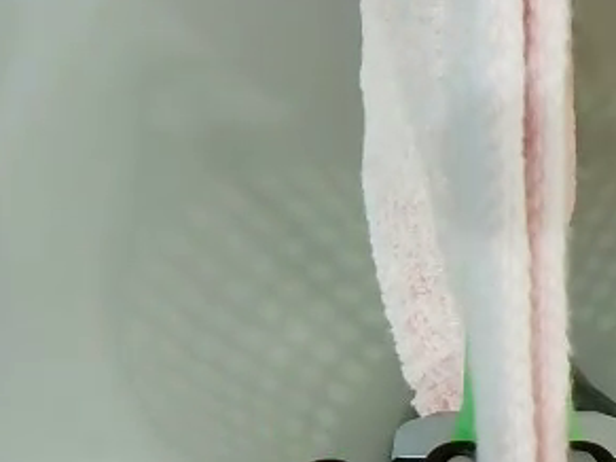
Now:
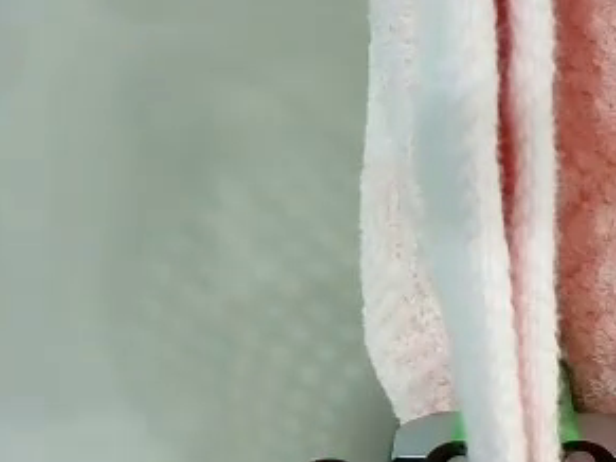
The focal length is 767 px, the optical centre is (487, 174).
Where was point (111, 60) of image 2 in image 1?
[109, 61]
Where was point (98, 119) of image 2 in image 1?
[97, 121]
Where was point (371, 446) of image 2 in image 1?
[370, 446]
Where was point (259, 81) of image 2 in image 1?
[257, 82]
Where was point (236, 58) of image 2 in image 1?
[234, 59]
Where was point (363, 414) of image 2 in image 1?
[361, 415]
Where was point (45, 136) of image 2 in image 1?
[44, 138]
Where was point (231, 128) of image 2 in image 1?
[230, 129]
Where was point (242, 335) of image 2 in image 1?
[241, 336]
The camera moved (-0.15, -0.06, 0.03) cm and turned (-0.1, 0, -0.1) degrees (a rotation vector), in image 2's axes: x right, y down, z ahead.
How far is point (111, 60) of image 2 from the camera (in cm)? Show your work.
In image 1: (109, 61)
Lens distortion: too large to triangulate
Depth by eye ≈ 43.8 cm
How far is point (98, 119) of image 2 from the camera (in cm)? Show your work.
In image 1: (97, 121)
Lens distortion: too large to triangulate
Depth by eye ≈ 44.3 cm
